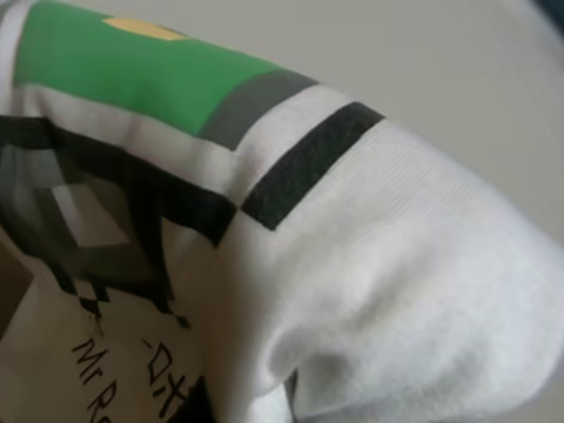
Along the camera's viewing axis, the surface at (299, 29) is 30.3 centimeters out.
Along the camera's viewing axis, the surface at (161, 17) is 29.0 centimeters out.
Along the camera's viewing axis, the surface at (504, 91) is 35.4 centimeters out.
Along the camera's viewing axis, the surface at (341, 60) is 31.5 centimeters out.
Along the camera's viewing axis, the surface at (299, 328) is 7.0 centimeters out.
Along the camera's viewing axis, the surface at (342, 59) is 31.5 centimeters out.
